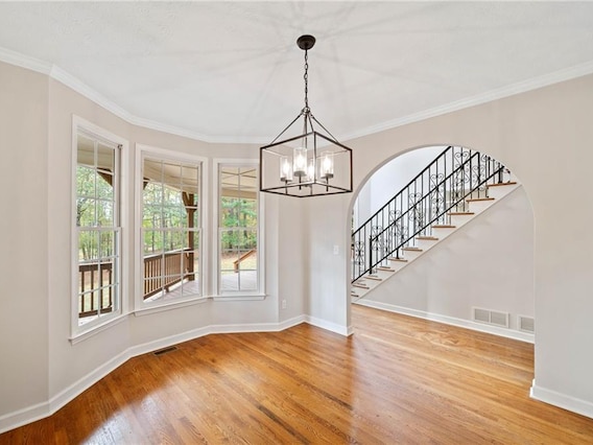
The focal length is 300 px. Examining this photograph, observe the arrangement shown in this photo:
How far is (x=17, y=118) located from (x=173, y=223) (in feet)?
6.23

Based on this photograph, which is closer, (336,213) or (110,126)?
(110,126)

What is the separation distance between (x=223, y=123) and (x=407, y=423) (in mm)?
3539

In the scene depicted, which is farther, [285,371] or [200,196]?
[200,196]

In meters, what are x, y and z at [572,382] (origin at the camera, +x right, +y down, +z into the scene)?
(2.26, 1.32, 2.57)

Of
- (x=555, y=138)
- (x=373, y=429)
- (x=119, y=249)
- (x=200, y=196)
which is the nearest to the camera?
(x=373, y=429)

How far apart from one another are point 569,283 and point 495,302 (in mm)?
1957

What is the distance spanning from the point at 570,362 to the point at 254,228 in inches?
139

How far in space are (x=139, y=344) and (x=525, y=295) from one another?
196 inches

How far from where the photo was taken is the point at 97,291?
2980 mm

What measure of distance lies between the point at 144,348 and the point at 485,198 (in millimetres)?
4981

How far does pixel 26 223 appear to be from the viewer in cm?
221

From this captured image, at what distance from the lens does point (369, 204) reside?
27.0ft

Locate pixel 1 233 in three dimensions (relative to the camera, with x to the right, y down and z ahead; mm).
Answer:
(-2176, 81, 2106)

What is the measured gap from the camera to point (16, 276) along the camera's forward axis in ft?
7.11

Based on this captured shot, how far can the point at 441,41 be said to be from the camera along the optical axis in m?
2.15

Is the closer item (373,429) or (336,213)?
(373,429)

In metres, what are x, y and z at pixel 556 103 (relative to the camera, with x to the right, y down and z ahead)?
(2.22, -1.02, 2.68)

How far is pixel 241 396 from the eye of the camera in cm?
264

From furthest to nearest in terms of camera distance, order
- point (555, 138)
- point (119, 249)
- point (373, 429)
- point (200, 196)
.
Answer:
point (200, 196), point (119, 249), point (555, 138), point (373, 429)

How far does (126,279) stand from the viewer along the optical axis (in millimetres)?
3289

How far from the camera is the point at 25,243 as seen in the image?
221 cm

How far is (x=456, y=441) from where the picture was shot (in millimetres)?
2153
